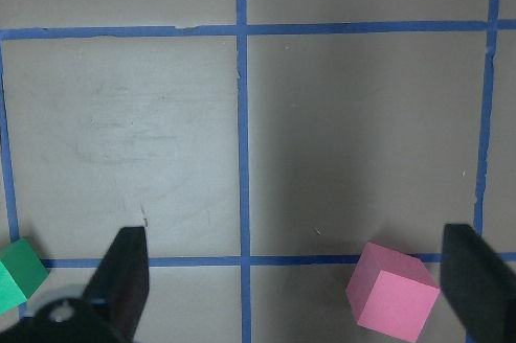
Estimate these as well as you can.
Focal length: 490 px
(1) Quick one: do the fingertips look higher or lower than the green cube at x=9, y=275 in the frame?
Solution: higher
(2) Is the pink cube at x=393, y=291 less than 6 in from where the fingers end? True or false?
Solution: false
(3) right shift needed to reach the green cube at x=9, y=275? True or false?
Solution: false
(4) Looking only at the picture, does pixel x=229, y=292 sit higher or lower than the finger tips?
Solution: lower
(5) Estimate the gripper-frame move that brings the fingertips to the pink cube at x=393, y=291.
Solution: 4.1 in to the right, 6.9 in down, 10.0 in forward
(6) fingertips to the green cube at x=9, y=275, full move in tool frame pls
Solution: 9.8 in to the left, 6.6 in down, 10.2 in forward
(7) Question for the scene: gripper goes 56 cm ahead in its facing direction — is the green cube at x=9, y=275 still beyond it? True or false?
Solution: false
